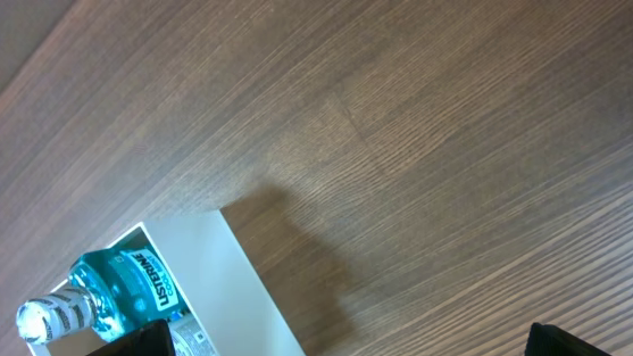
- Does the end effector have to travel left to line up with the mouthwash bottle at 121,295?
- yes
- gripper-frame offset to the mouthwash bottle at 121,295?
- left 17.7 centimetres / down 10.2 centimetres / forward 14.4 centimetres
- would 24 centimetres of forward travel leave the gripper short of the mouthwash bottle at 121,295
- no
